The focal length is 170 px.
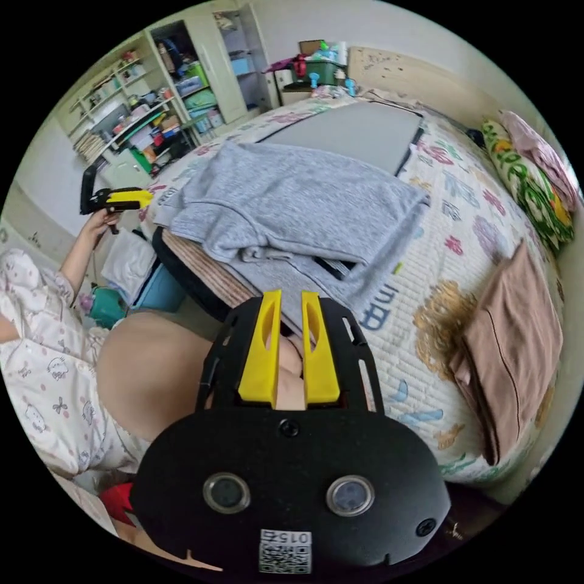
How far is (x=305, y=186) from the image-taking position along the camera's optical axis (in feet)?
1.225

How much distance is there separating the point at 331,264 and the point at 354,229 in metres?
0.093

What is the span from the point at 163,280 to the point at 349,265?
45.05 inches

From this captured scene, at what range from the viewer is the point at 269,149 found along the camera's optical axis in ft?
1.667

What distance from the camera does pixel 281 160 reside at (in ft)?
1.520

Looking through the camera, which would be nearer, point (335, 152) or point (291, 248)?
point (291, 248)

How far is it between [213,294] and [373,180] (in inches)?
21.18

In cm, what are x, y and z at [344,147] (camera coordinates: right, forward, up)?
(21.2, 50.2, 59.6)

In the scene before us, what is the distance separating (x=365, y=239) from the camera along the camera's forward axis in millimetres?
326

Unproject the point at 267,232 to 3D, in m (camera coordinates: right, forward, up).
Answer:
(-0.046, 0.323, 0.130)

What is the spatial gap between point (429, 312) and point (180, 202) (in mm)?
889

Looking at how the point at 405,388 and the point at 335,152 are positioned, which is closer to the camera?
the point at 405,388

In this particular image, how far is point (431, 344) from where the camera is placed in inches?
11.32

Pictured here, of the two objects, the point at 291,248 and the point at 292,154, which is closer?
the point at 291,248

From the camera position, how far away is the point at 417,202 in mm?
383

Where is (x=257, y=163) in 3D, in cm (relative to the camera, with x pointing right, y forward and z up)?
(-11.4, 47.6, 46.1)

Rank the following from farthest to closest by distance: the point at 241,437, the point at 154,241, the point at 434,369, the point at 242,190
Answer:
the point at 154,241
the point at 242,190
the point at 434,369
the point at 241,437

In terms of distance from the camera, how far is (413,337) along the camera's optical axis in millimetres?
300

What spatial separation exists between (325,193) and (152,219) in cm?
80.8

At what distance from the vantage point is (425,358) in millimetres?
282

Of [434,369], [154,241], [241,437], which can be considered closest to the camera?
[241,437]

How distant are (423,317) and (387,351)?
119mm

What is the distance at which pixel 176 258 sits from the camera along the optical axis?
48.3 centimetres
